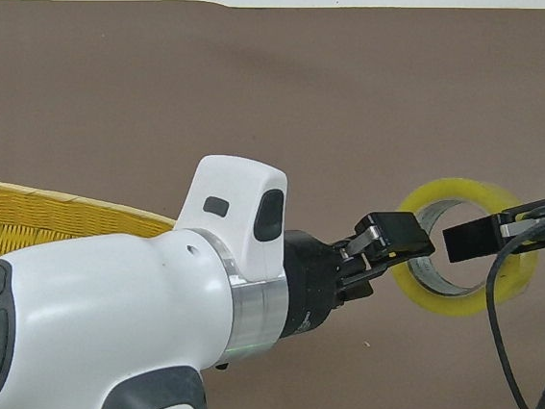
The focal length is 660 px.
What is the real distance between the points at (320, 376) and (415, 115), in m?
0.381
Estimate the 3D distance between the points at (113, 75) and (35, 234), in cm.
24.7
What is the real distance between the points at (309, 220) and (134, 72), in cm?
32.1
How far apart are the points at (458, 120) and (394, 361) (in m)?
0.345
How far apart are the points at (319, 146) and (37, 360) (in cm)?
64.7
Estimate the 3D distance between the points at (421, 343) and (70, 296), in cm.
63.0
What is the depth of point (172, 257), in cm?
37.8
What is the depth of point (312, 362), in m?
0.861
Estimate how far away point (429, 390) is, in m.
0.858
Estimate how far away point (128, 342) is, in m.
0.343
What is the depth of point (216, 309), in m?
0.383
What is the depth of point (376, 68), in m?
0.920
